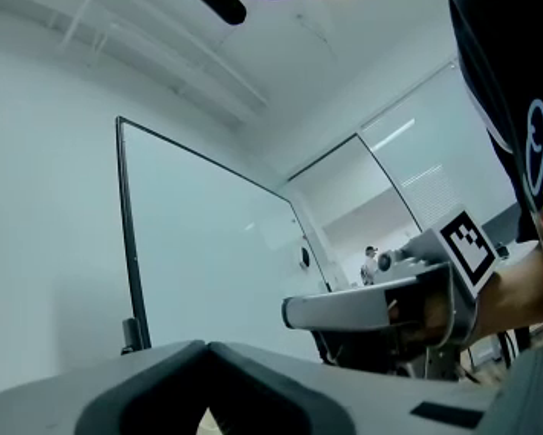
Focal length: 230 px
Question: Is the point at (338, 34) nearer the camera than the whiteboard at (208, 247), or is it the reverse?
Answer: whiteboard at (208, 247)

Question: How far from the camera would you say the point at (357, 124) is? Answer in centimetres. Number only.
Answer: 221.7

Question: Which has the larger distance to the camera, the point at (8, 242) or the point at (23, 346)?
Answer: point at (8, 242)

Question: The point at (46, 362) to the whiteboard at (208, 247), how far? Answer in centimetres. Number only.
Answer: 56.9

Question: At what distance from the camera does the point at (46, 362) appear? Answer in centimetres. Number only.
Answer: 36.2

